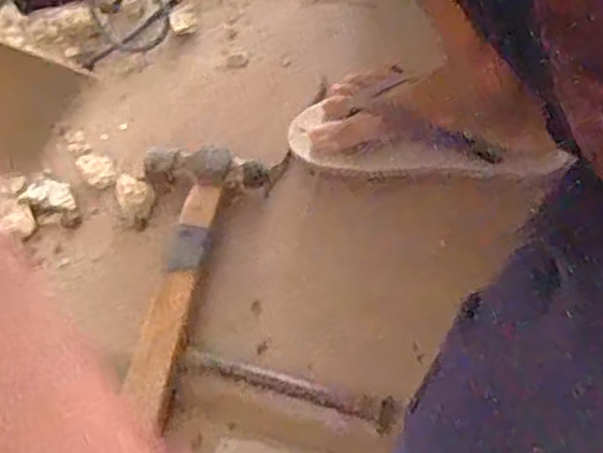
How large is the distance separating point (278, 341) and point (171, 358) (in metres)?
0.088

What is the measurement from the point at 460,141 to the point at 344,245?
0.137 meters

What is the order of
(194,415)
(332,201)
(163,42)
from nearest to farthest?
(194,415) → (332,201) → (163,42)

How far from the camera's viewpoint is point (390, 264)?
2.103ft

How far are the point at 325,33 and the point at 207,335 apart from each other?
323 mm

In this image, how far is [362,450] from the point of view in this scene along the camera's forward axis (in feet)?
1.917

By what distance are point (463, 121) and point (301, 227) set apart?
170 mm

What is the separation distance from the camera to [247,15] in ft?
2.459

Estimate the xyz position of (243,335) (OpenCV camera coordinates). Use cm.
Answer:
(-4.8, 8.9, 62.7)

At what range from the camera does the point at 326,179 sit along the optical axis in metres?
0.652

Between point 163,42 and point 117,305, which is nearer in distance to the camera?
point 117,305

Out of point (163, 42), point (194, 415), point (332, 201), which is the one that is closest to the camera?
point (194, 415)

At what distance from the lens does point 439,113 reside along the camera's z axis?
0.645 meters

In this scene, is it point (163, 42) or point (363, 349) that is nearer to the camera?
point (363, 349)

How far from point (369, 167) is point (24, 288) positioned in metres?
0.316

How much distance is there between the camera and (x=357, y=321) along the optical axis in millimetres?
628

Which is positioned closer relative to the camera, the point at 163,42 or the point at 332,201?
the point at 332,201

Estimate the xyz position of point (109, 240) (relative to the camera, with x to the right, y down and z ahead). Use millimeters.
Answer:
(-171, 12, 677)

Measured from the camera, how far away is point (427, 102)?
2.122 feet

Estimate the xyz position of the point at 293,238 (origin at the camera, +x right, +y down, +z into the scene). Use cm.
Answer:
(-0.6, 1.0, 64.7)

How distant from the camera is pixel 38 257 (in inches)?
26.52

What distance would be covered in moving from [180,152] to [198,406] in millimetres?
216

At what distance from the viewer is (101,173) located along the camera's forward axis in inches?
27.24
